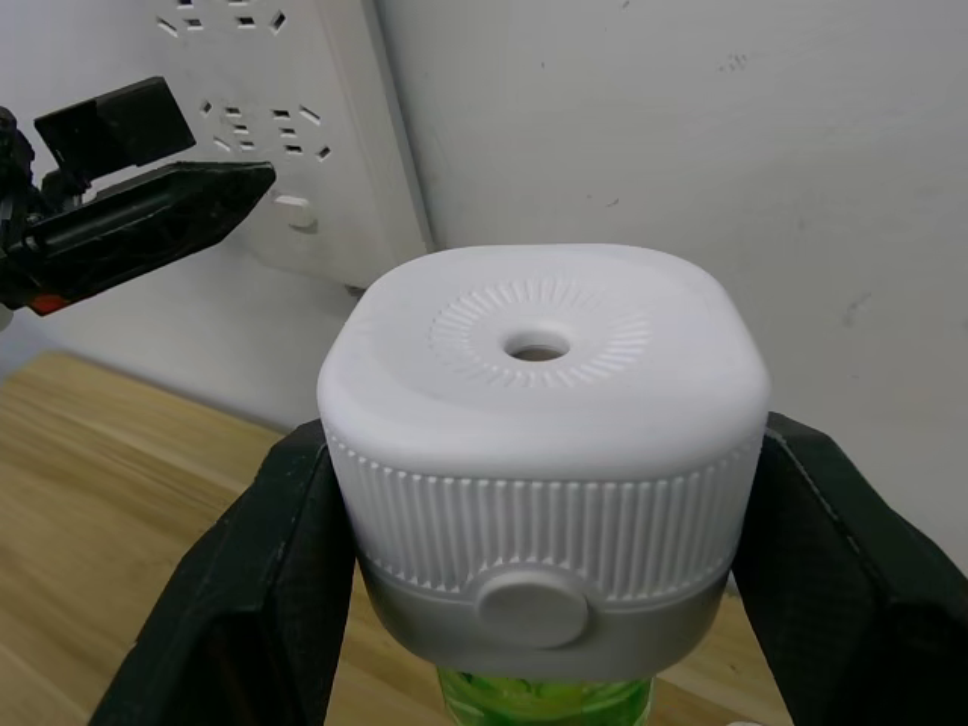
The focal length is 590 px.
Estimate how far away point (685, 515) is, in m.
0.064
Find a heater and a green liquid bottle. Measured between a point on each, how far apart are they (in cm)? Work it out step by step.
Heater: at (537, 439), depth ≈ 6.1 cm
Green liquid bottle: at (543, 701), depth ≈ 8.3 cm
Gap across the image ≈ 4.0 cm
Depth gap = 8.3 - 6.1 = 2.2 cm
Total distance = sqrt(gap across the image^2 + depth gap^2) = sqrt(4.0^2 + 2.2^2) = 4.6 cm
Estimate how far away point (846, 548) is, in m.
0.062
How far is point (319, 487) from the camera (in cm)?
7.3
